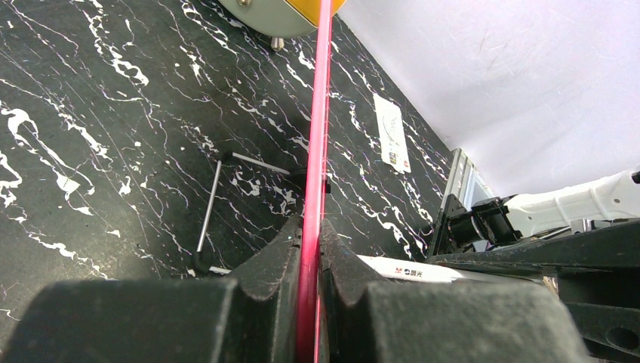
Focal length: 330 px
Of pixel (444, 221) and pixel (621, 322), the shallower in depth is pixel (621, 322).
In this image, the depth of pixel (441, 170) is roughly 77.7 cm.
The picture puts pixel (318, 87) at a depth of 15.6 cm.
